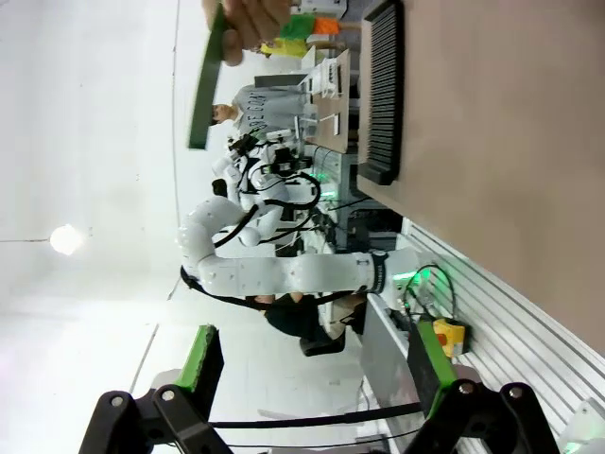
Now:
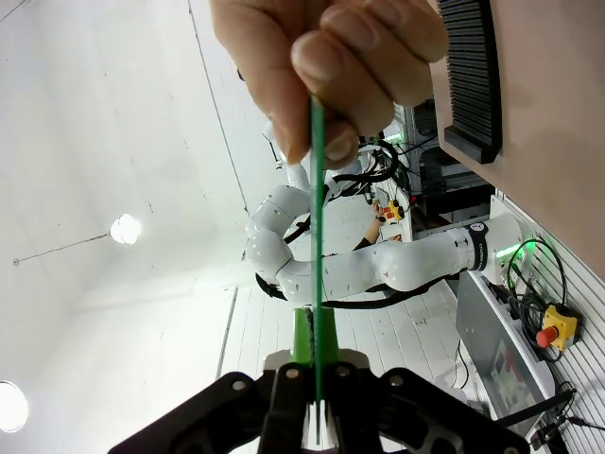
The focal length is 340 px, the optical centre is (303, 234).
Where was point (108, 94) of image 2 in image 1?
[80, 107]
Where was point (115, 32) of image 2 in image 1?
[103, 49]
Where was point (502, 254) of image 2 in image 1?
[399, 278]
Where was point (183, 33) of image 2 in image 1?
[163, 68]
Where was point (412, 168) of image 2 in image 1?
[340, 224]
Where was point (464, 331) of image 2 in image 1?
[367, 365]
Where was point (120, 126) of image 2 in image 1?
[82, 141]
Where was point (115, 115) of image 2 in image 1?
[81, 130]
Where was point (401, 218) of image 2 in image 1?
hidden
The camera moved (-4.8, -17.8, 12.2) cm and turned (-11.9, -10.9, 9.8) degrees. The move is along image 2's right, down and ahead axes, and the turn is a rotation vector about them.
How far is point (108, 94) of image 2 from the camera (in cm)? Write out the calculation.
Same point in image 1: (80, 107)
Lens distortion: too large to triangulate
Depth ≈ 432.9 cm
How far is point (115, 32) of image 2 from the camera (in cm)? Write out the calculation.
Same point in image 1: (103, 49)
Lens distortion: too large to triangulate
Depth ≈ 386.6 cm
